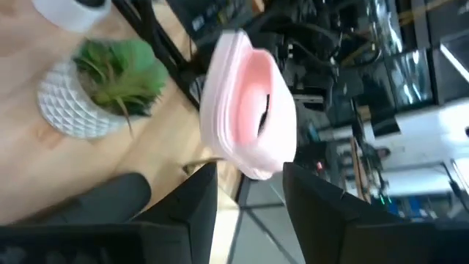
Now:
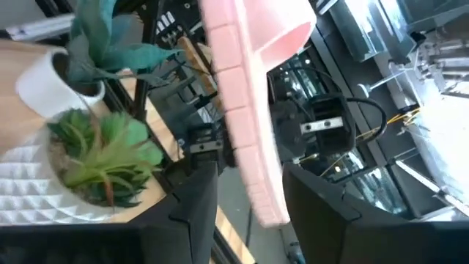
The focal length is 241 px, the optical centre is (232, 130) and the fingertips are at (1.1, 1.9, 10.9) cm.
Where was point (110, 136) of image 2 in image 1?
[122, 67]
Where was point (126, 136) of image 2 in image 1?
[134, 61]
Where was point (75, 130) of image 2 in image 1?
[93, 65]
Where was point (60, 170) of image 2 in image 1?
[92, 93]
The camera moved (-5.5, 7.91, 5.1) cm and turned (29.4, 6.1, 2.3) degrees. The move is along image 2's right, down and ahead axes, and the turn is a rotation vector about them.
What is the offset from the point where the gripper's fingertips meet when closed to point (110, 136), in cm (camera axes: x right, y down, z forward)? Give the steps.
Same point in image 1: (122, 67)
Lens distortion: small
Corrected for the turn = (122, 67) rotated by (-29.4, -6.1, -2.3) degrees = (88, 199)
Disparity in y = 199 − 136 = 63 px
Pixels from centre = 199 − 130 = 69 px
Depth = (focal length × move down − pixels from centre × move ahead) / disparity = (241 × 7.91 − 69 × 5.1) / 63 = (1906.31 − 351.9) / 63 = 1554.41 / 63 = 24.7 cm
Right of the camera = (x − centre x) × depth / focal length = (110 − 232) × 24.7 / 241 = -12.5 cm
Down from the camera = (y − centre y) × depth / focal length = (136 − 130) × 24.7 / 241 = 0.6 cm
Offset = (right, down, depth) − fingertips = (-12.5, 0.6, 24.7) − (1.1, 1.9, 10.9) = (-13.6, -1.3, 13.8) cm
Would closing now pinch that exact spot? no
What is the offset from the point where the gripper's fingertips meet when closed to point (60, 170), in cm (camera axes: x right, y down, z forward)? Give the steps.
Same point in image 1: (92, 93)
Lens distortion: small
Corrected for the turn = (92, 93) rotated by (-29.4, -6.1, -2.3) degrees = (45, 230)
Disparity in y = 230 − 170 = 60 px
Pixels from centre = 230 − 130 = 100 px
Depth = (focal length × move down − pixels from centre × move ahead) / disparity = (241 × 7.91 − 100 × 5.1) / 60 = (1906.31 − 510) / 60 = 1396.31 / 60 = 23.3 cm
Right of the camera ≈ -16.9 cm
Down from the camera ≈ 3.9 cm
Offset = (right, down, depth) − fingertips = (-16.9, 3.9, 23.3) − (1.1, 1.9, 10.9) = (-18.0, 2.0, 12.4) cm
Would closing now pinch that exact spot? no
